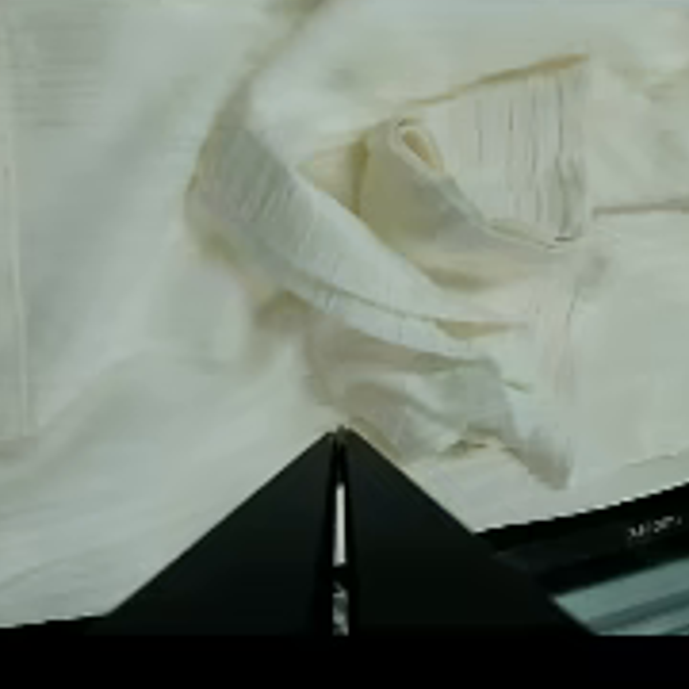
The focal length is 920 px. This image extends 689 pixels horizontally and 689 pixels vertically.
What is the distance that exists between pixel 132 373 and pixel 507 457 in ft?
0.496

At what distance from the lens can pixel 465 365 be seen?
341 mm

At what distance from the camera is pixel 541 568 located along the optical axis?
14.79 inches

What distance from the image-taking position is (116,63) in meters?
0.281

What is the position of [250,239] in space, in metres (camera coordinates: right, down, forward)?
(-0.031, -0.035, 0.303)

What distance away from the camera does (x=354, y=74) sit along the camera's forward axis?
311mm

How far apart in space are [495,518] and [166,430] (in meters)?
0.138

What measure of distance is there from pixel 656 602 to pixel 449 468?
0.409 ft

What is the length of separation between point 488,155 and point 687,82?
10.1 cm

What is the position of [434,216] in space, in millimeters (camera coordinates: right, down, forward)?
(32, -45, 325)

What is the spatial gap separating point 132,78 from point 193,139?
0.027 metres

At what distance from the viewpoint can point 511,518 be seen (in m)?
0.366

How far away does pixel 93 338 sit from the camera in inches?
11.36

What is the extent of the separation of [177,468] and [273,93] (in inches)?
5.03

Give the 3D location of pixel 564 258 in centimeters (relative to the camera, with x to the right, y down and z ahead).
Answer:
(8.5, -3.4, 36.0)

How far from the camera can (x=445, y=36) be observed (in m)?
0.324

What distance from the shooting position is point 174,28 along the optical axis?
287mm

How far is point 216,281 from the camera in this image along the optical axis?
30.4cm
